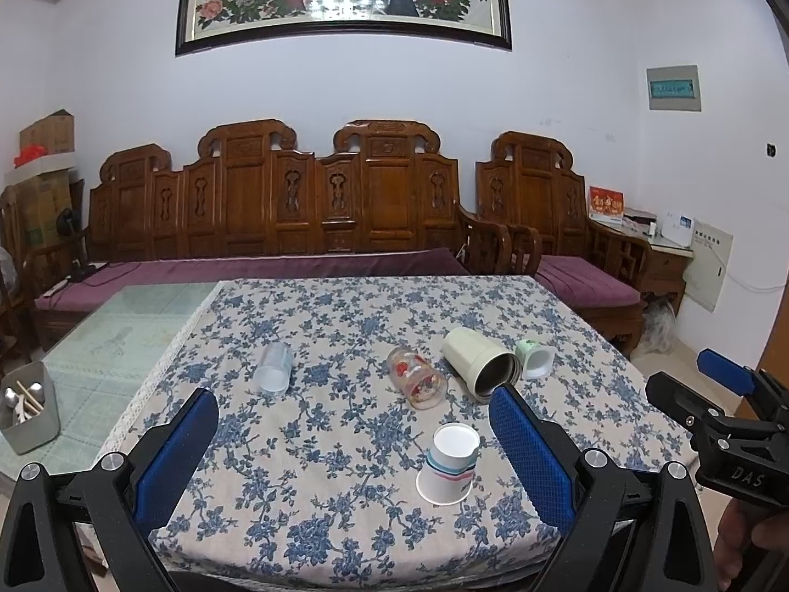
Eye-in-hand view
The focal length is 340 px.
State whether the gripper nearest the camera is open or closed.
It is open
Tell me the distance from the viewpoint to the small white-green cup at (534, 358). Use centimeters. Digits only.
53.7
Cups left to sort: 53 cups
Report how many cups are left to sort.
53 cups
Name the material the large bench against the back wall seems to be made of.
Carved brown wood
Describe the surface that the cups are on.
The cups are on a table covered with a white cloth with a blue floral pattern.
